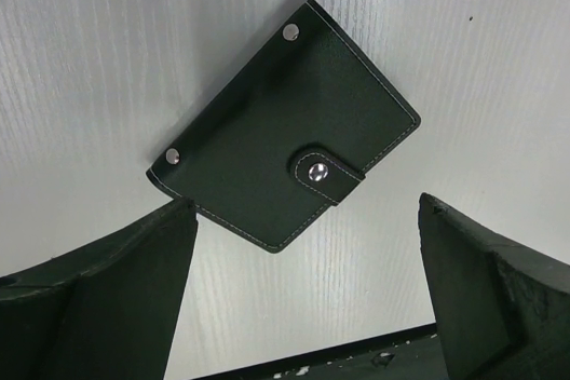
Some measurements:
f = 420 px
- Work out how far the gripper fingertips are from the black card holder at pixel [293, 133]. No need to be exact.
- 0.05 m.
